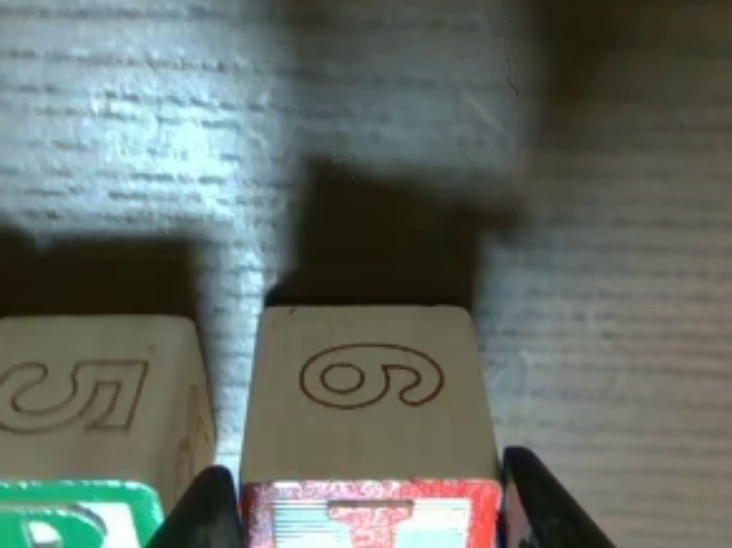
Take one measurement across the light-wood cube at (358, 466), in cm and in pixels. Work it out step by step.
Real size ≈ 2.8 cm
Endpoints: (242, 466), (494, 466)
Size in pixels = 494 − 242 = 252 px
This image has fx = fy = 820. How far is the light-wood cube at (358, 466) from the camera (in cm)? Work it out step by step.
Distance = focal length × real size ÷ size in pixels = 820 × 2.8 ÷ 252 = 9.1 cm
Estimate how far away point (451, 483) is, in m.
0.090
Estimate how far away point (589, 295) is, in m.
0.114
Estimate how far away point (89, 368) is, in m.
0.108
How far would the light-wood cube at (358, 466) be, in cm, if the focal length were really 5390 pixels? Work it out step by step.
Distance = focal length × real size ÷ size in pixels = 5390 × 2.8 ÷ 252 = 59.9 cm
